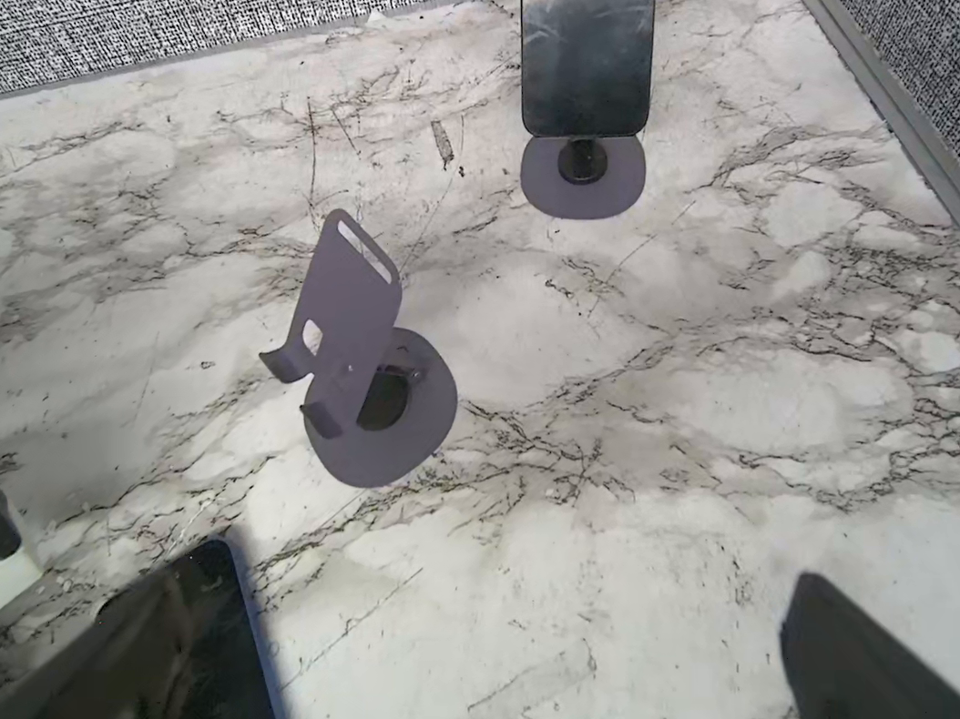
fingertips to the phone stand at pixel column 580, row 177 along approach axis: 329 mm
the phone stand at pixel column 580, row 177 left-right relation to gripper: right
